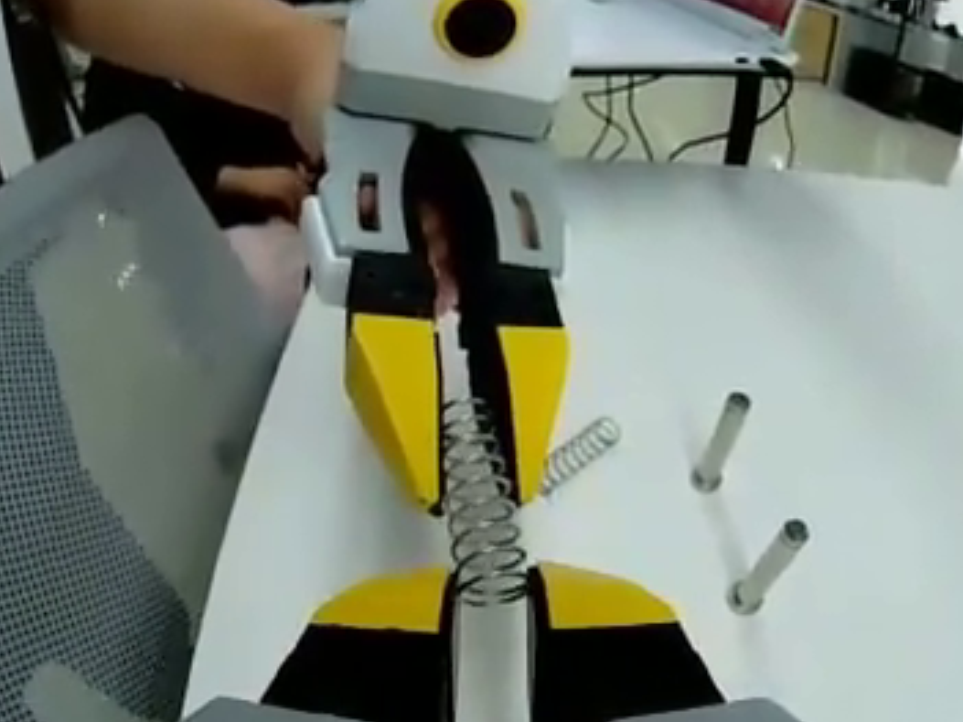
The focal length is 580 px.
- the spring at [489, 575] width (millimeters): 16
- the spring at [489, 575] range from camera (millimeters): 122
